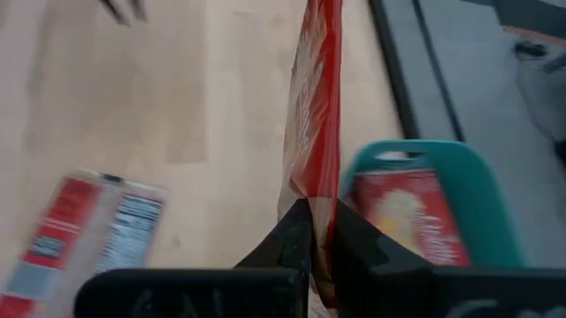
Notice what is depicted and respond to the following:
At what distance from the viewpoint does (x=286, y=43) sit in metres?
0.442

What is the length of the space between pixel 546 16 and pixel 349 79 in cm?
294.9

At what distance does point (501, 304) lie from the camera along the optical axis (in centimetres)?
3.6

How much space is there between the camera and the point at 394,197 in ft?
0.985

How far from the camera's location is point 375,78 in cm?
46.9

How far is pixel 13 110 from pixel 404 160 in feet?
1.415

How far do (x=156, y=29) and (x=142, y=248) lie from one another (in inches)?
11.25

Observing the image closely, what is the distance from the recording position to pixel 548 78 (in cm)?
205.5

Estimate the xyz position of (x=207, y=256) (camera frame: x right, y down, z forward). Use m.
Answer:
(-0.084, 0.104, 0.311)

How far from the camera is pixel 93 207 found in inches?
11.32

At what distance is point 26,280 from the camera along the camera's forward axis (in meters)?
0.253

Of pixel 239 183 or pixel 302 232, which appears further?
pixel 239 183

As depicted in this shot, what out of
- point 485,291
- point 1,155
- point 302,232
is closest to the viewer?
point 485,291

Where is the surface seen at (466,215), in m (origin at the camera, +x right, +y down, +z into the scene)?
(0.213, 0.064, 0.333)

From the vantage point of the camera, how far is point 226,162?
0.352 meters

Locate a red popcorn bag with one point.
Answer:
(314, 106)

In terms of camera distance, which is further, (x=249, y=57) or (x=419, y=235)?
(x=249, y=57)

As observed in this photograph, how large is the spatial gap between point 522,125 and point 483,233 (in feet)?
6.563
